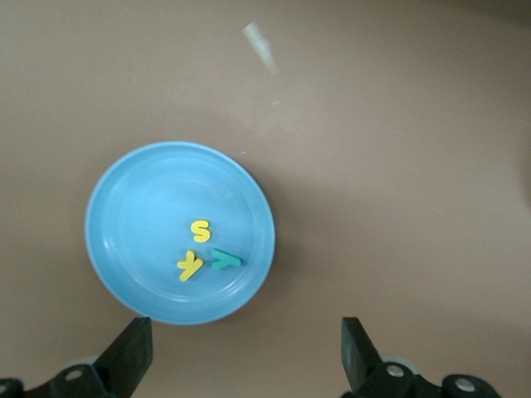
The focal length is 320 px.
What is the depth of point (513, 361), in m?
0.398
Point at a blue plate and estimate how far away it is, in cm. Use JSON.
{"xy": [167, 186], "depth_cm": 34.3}
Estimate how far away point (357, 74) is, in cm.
33.5
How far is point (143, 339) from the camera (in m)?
0.139
